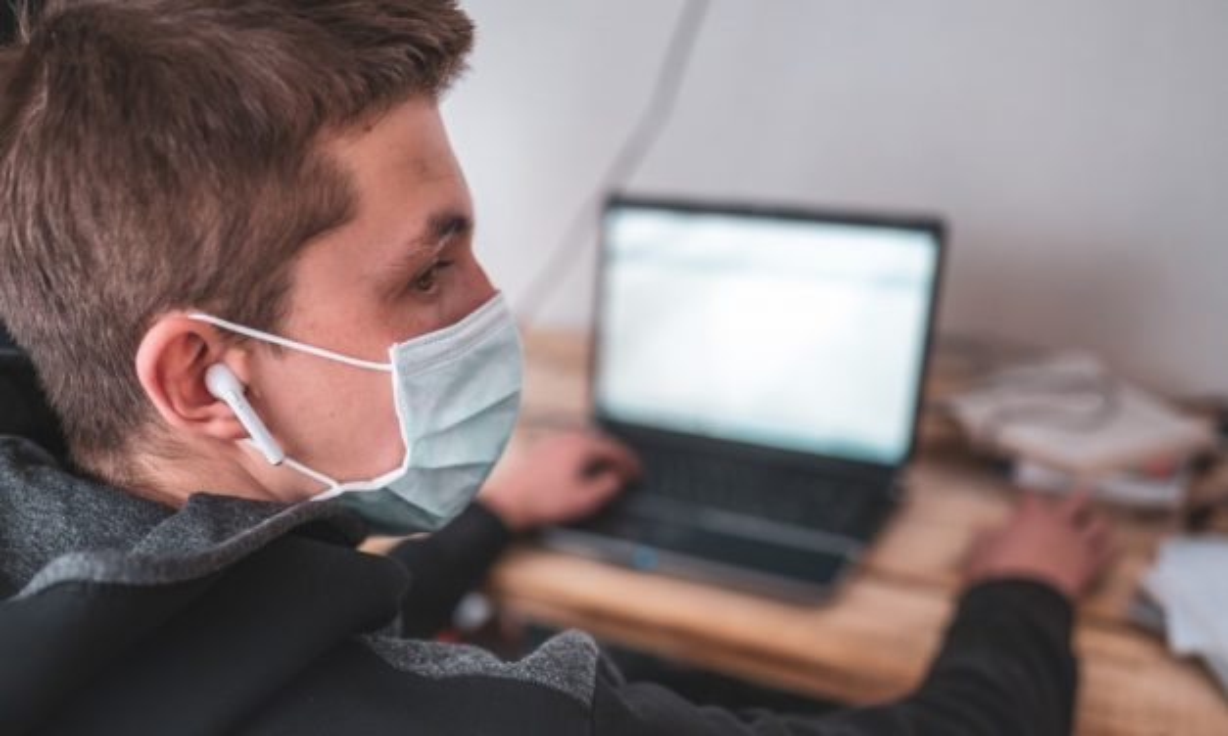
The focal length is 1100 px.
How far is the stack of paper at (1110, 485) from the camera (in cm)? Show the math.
Edges: (1011, 478), (1186, 495)
Physical size ≈ 20.0 cm
Size in pixels = √((1186 - 1011)² + (495 - 478)²) = 176 px
Distance = focal length × physical size / size in pixels = 1100 × 20.0 / 176 = 125.0 cm
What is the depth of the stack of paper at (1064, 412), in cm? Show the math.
Edges: (977, 384), (1209, 445)
Physical size ≈ 28.9 cm
Size in pixels = √((1209 - 977)² + (445 - 384)²) = 240 px
Distance = focal length × physical size / size in pixels = 1100 × 28.9 / 240 = 132.5 cm
